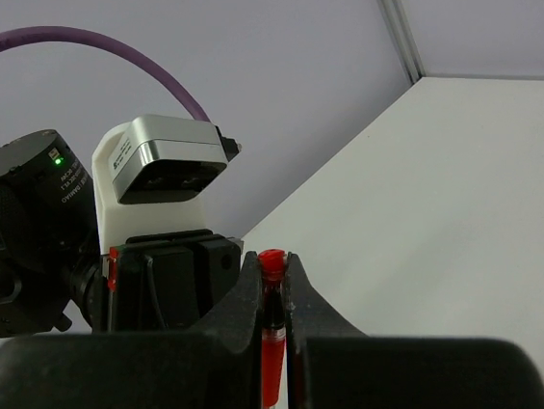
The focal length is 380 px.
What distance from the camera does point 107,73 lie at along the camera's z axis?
23.33 inches

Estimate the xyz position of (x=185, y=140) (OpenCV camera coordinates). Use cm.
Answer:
(-3.7, -2.7, 16.2)

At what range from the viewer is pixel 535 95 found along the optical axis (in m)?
0.57

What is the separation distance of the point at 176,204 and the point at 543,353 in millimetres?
344

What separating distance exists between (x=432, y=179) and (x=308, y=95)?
0.32 metres

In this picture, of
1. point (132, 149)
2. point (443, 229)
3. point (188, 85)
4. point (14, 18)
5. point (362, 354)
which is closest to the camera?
point (362, 354)

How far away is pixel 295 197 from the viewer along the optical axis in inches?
28.49

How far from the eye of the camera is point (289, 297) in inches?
3.91

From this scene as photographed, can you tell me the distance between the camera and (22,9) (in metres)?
0.53

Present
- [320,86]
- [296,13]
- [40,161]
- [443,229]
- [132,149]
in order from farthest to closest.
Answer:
[320,86], [296,13], [443,229], [40,161], [132,149]

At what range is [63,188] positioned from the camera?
0.22 m

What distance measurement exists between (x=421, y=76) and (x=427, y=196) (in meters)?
0.42

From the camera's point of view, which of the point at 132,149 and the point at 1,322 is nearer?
the point at 132,149

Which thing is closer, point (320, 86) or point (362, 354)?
point (362, 354)

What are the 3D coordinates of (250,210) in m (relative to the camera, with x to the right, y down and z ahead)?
(-0.043, 0.013, 0.776)

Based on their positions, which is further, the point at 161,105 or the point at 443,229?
the point at 161,105

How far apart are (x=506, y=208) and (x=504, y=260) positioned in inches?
3.12

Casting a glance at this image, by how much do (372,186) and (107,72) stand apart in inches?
18.03

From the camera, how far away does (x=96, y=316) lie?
18.0cm

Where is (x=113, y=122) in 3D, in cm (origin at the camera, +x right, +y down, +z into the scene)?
(-25.7, -13.2, 61.6)

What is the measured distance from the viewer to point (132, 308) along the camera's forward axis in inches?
6.61

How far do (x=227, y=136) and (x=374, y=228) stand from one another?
0.33 meters

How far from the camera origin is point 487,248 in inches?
16.82
